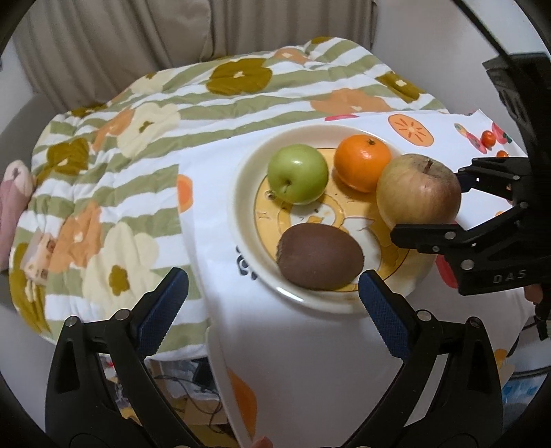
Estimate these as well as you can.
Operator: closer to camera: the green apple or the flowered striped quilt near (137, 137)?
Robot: The green apple
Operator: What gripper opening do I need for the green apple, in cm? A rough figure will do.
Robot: 5 centimetres
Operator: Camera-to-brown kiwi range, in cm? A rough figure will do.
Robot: 14 centimetres
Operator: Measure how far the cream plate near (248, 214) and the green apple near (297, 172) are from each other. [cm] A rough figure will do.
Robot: 6 centimetres
